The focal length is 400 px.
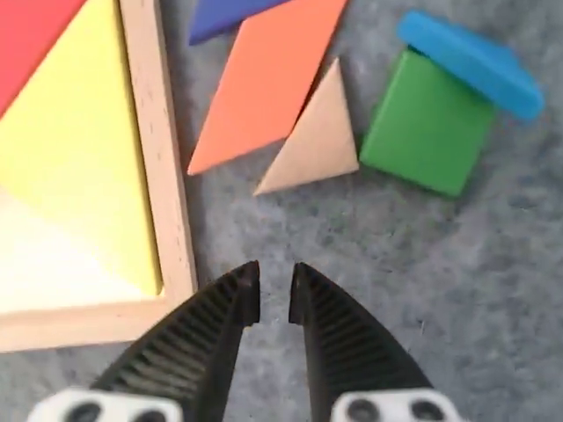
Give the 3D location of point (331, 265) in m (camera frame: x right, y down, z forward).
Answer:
(0.015, 0.019, 0.141)

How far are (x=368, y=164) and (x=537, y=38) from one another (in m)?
0.07

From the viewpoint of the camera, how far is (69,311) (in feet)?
0.45

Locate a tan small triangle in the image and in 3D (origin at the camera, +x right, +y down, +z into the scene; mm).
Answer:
(318,141), at (9, -22, 123)

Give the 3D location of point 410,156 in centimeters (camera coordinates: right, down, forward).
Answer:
(3.8, -1.8, 12.6)

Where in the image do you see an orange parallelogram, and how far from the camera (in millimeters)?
(268,83), 118 millimeters

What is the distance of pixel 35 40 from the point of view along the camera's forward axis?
0.11m

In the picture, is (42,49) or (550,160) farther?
(550,160)

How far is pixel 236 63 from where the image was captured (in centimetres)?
11.6

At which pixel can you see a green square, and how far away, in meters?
[427, 123], 0.123 meters

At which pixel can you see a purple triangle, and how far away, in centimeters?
(227, 14), 11.2 centimeters

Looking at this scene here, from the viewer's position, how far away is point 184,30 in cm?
12.1

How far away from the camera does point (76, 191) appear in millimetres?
123

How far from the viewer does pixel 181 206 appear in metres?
0.13

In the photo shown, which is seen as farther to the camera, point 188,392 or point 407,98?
point 407,98

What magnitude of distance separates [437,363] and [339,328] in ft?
0.24

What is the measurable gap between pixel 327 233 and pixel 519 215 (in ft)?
0.22

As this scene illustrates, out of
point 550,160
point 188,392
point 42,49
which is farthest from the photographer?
point 550,160

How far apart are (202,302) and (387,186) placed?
0.07 m

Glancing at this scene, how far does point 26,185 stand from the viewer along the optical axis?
4.81 inches

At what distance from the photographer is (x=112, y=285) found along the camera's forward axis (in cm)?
13.7
